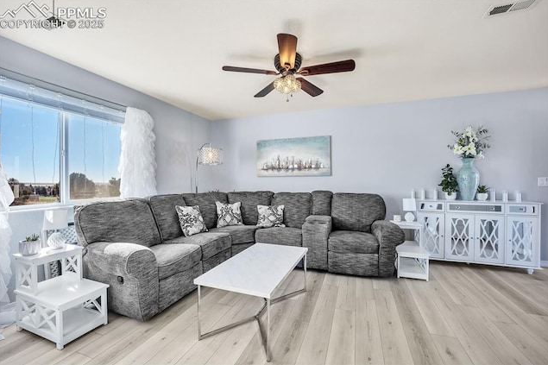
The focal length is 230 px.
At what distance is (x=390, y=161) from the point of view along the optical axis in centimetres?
374

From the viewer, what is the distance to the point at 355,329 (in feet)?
6.08

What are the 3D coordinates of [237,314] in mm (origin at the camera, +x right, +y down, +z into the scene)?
(-325, 1180, 2081)

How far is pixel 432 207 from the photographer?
10.8ft

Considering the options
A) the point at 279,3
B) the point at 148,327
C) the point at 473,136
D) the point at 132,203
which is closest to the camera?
the point at 279,3

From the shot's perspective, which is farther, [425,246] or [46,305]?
[425,246]

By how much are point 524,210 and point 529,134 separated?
3.57 ft

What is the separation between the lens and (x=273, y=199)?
13.0 feet

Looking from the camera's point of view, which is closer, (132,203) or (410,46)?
(410,46)

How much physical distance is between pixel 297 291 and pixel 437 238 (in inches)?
87.1

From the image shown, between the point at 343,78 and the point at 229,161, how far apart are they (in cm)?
272

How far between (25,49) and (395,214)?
480cm

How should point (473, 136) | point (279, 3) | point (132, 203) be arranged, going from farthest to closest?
point (473, 136), point (132, 203), point (279, 3)

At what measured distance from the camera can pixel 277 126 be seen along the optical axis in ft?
14.3

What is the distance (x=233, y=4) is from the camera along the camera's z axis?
1596 millimetres

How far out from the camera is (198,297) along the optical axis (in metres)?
1.71

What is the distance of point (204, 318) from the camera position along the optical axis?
79.6 inches

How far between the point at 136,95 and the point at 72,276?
2286 millimetres

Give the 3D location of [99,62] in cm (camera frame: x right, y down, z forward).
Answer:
(-178, -122, 237)

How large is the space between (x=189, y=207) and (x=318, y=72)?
7.79ft

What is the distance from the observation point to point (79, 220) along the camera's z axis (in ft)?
7.13

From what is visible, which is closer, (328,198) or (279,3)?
(279,3)

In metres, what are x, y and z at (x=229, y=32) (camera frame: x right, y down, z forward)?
(-0.36, -1.22, 1.89)
